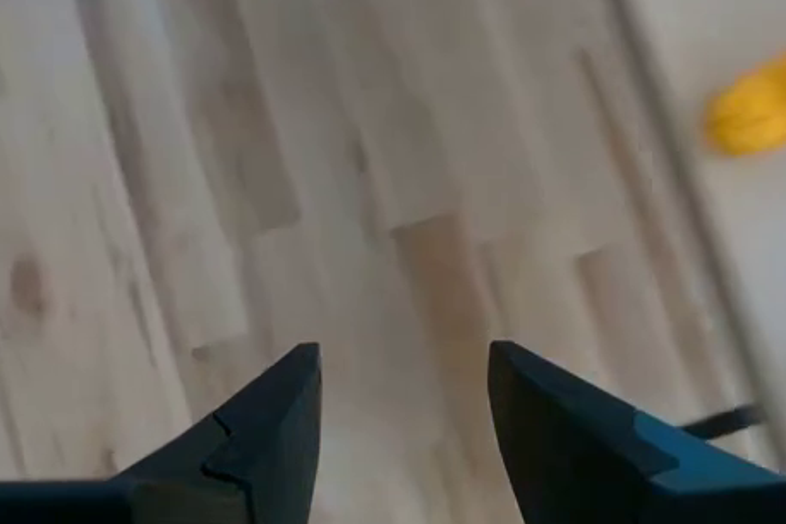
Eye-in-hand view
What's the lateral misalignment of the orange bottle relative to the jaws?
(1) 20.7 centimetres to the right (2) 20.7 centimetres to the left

1

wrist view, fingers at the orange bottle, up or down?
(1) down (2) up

2

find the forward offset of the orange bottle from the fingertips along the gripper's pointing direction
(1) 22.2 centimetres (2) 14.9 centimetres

1

